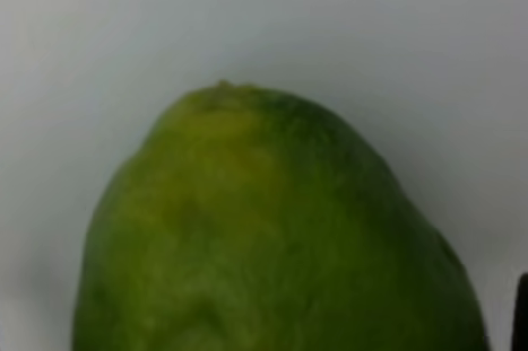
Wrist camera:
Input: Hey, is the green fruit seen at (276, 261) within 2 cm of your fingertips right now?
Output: No.
